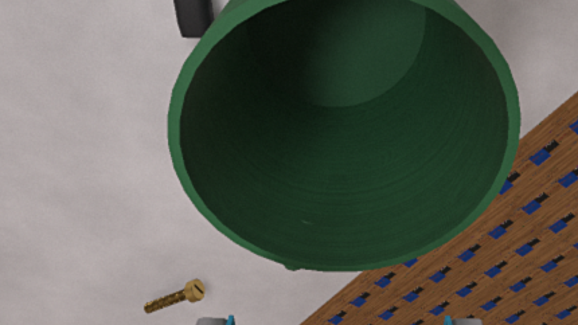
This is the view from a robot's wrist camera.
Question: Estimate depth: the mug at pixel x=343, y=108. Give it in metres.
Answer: 0.220

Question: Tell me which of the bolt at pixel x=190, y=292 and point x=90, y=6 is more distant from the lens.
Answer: bolt at pixel x=190, y=292

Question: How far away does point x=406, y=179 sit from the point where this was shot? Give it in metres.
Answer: 0.155

